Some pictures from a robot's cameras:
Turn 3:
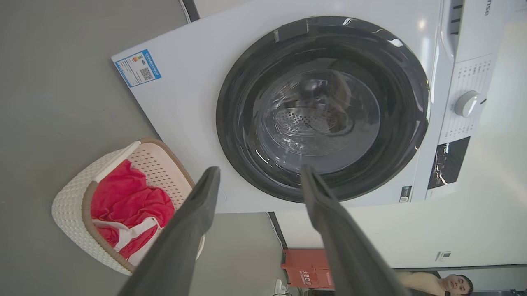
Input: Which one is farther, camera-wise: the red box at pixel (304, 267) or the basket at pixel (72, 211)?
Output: Measured from the camera, the farther of the red box at pixel (304, 267) and the basket at pixel (72, 211) is the red box.
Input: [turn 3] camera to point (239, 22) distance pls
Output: Measured from the camera, point (239, 22) is 38.9cm away.
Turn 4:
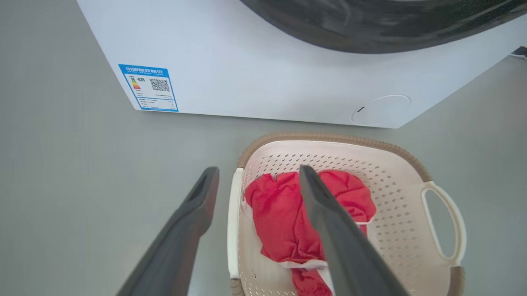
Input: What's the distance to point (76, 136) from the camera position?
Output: The depth of point (76, 136) is 36.2cm.
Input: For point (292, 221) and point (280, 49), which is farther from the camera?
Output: Checking point (292, 221) against point (280, 49), the farther from the camera turns out to be point (292, 221).
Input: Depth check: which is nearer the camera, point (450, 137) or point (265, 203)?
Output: For point (450, 137) versus point (265, 203), closer to the camera is point (265, 203).
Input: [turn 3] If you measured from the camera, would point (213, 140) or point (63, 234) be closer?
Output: Between point (213, 140) and point (63, 234), the lens is nearest to point (63, 234).
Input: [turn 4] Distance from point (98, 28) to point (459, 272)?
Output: The 3D distance between point (459, 272) and point (98, 28) comes to 52.5cm.
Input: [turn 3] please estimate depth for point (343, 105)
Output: Point (343, 105) appears at a camera distance of 48.2cm.
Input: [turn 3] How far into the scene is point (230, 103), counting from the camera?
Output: Seen from the camera, point (230, 103) lies at a depth of 47.5cm.
